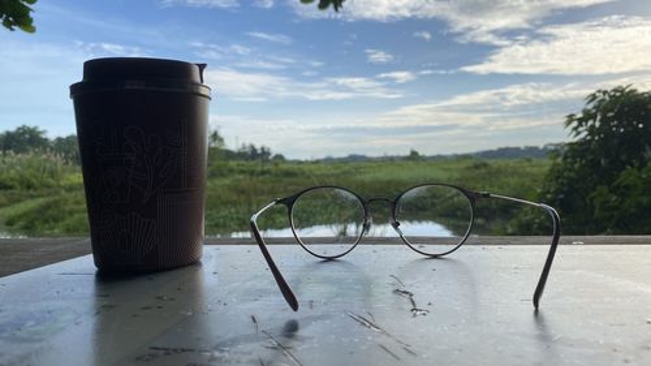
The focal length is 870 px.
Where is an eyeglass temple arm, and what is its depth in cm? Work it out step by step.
Location: (551, 248)
Edges: (525, 199), (537, 309)
Apparent span = √((537 - 525)² + (309 - 199)²) = 111 px
True span ≈ 4.8 cm
Depth = focal length × true span / apparent span = 870 × 4.8 / 111 = 37.6 cm
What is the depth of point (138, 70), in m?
0.451
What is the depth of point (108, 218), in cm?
46.1
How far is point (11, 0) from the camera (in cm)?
42.2
